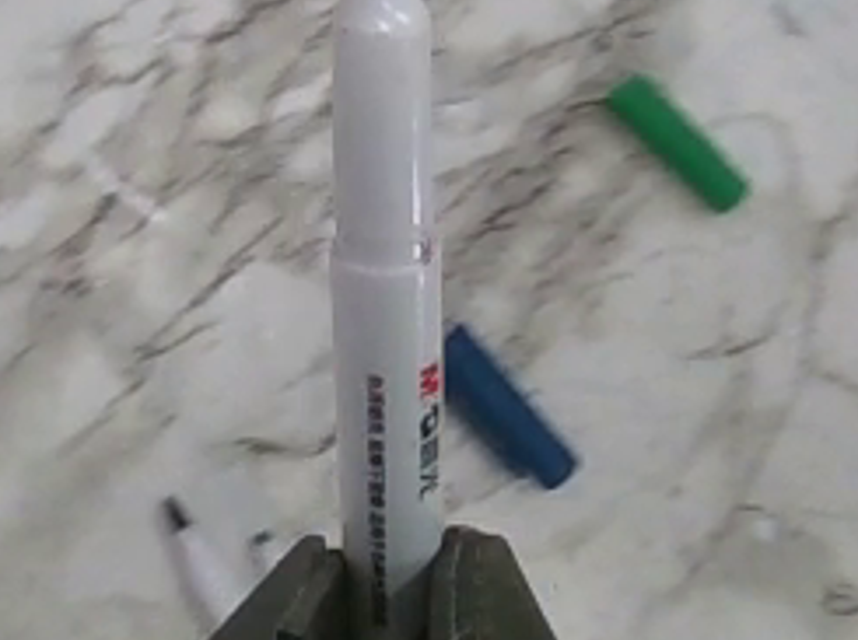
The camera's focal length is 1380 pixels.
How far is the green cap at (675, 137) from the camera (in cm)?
33.7
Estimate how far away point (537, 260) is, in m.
0.319
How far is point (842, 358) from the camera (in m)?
0.350
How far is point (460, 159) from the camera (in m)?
0.313
